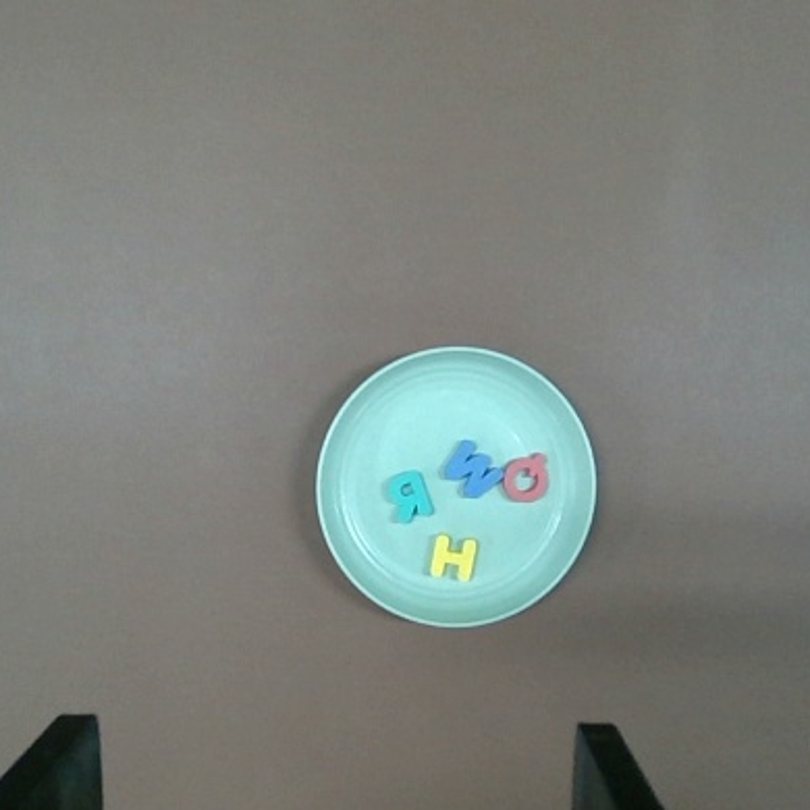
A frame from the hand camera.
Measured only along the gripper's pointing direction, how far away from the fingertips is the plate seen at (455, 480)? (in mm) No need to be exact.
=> 429
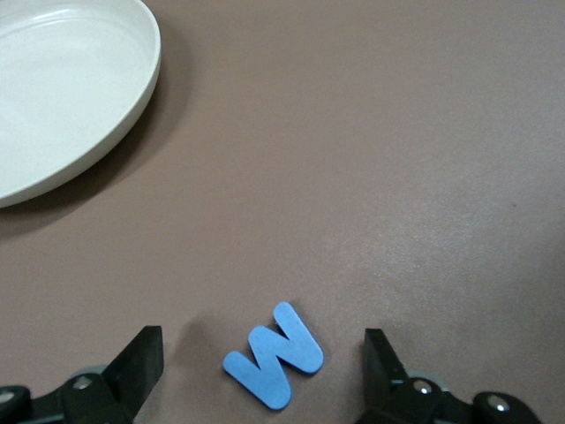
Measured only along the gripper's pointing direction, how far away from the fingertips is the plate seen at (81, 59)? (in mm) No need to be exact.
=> 104
